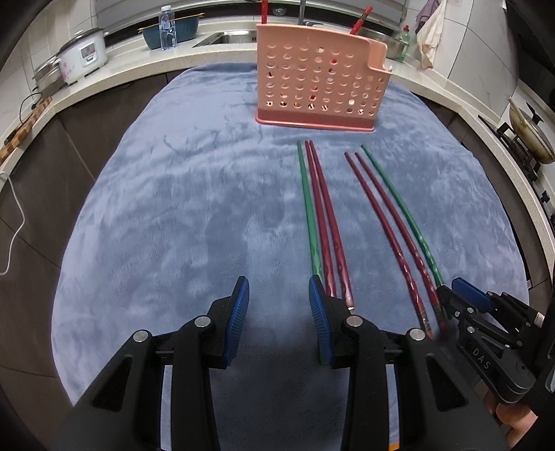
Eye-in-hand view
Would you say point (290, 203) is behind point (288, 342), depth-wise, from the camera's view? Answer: yes
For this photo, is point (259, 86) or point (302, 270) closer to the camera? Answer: point (302, 270)
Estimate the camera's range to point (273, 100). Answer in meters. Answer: 0.249
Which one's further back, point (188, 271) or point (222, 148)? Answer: point (222, 148)
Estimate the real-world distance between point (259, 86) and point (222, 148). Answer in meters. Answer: 0.098
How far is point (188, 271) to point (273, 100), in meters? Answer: 0.232
